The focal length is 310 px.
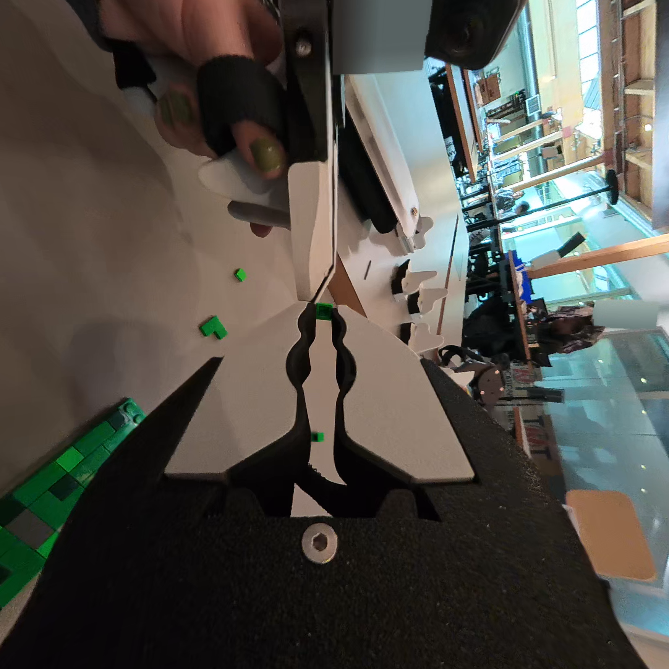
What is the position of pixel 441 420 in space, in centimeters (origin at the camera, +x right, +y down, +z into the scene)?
(2.6, 2.1, 7.7)

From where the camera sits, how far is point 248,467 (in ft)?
0.210

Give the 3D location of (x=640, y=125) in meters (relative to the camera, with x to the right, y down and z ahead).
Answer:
(4.909, -3.370, 5.104)

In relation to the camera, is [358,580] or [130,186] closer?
[358,580]

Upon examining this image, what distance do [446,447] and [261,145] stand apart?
0.399 ft

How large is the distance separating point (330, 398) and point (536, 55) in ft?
23.217

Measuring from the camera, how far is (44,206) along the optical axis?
0.144m

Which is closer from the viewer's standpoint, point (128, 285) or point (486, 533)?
point (486, 533)

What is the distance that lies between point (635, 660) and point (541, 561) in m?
0.013

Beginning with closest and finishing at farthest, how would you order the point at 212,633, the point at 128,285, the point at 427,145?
the point at 212,633, the point at 128,285, the point at 427,145

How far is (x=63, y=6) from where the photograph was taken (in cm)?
16.4

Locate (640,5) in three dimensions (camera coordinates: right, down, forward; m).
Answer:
(4.616, -4.984, 4.768)

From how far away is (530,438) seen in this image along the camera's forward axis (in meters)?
4.220

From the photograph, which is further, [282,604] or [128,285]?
[128,285]

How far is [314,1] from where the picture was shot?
0.103 meters

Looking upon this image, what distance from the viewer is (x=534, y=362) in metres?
3.118

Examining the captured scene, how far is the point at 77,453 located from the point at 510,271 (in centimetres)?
379.7

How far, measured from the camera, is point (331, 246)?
0.442 ft

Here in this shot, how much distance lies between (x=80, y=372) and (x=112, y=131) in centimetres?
14.3

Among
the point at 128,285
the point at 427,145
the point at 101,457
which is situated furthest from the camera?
the point at 427,145

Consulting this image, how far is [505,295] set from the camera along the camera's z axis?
2876 mm

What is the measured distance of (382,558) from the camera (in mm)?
49

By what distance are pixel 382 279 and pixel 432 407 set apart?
1.199 ft
